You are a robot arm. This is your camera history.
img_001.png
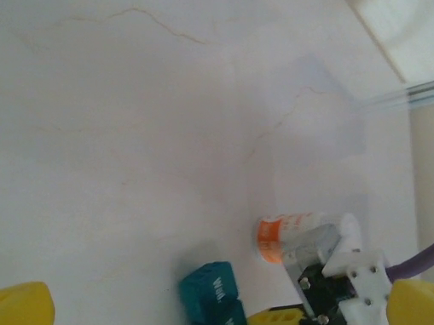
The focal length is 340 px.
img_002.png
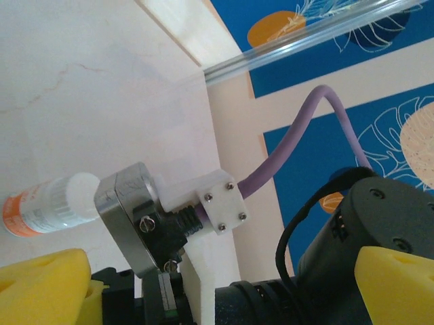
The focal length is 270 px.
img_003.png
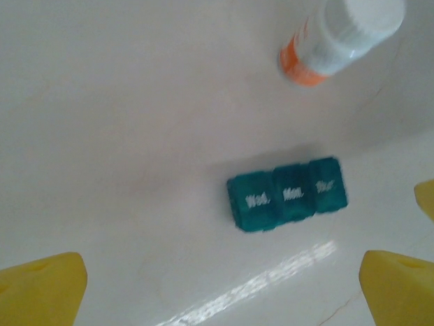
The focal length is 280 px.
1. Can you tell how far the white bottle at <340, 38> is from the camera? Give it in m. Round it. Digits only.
0.16
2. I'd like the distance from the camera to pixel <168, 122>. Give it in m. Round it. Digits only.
0.20
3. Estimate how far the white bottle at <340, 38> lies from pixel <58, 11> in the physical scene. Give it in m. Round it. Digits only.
0.19
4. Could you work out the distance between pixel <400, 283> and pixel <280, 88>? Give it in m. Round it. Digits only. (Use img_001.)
0.31
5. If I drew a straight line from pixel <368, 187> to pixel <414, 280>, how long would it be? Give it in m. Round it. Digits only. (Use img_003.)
0.18
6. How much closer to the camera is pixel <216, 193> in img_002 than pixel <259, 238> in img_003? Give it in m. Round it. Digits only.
0.11
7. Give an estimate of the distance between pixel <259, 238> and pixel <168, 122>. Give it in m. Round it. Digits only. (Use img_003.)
0.11
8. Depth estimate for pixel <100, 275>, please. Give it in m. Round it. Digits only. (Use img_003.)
0.18
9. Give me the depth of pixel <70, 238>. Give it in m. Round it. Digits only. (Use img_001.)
0.19
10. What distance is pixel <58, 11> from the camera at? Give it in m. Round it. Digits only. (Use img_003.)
0.19
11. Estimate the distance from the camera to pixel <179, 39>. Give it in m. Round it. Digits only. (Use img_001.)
0.27
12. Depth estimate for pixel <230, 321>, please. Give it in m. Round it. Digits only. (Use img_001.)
0.23
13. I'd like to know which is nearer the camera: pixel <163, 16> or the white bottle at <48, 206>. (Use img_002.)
white bottle at <48, 206>
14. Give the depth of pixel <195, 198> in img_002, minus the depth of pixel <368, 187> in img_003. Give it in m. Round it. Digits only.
-0.13
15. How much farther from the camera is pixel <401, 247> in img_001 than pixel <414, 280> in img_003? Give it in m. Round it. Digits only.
0.53
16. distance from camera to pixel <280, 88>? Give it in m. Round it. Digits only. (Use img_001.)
0.38
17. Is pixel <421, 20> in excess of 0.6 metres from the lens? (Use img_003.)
no
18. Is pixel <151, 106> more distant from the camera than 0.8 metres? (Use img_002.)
no
